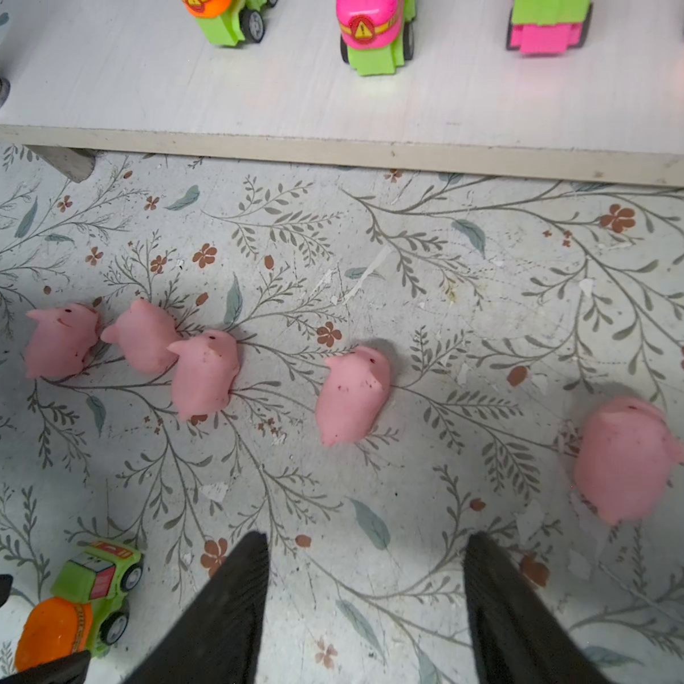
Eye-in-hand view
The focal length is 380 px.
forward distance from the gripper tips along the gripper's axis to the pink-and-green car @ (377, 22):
121 millimeters
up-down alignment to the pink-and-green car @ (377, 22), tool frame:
121 millimeters up
